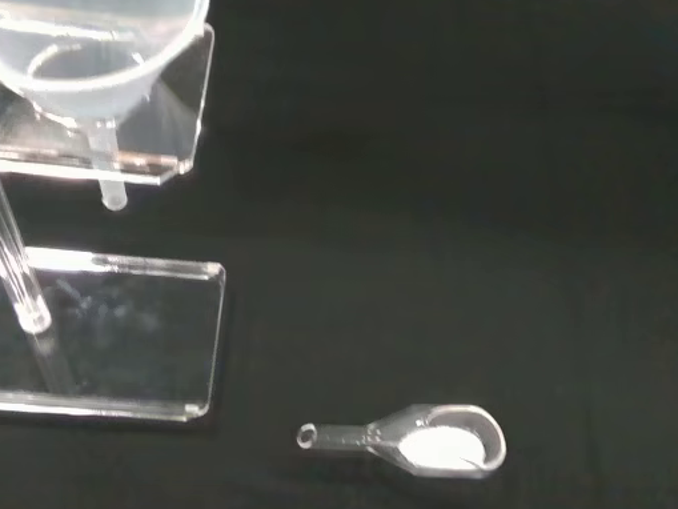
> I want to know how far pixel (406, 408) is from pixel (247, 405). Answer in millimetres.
86 millimetres
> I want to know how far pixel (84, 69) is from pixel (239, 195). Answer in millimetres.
219 millimetres
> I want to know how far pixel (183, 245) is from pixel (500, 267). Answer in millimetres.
195 millimetres
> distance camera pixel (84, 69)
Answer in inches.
12.0 inches
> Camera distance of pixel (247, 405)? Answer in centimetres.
43.6 centimetres
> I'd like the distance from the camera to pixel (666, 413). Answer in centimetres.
45.8 centimetres
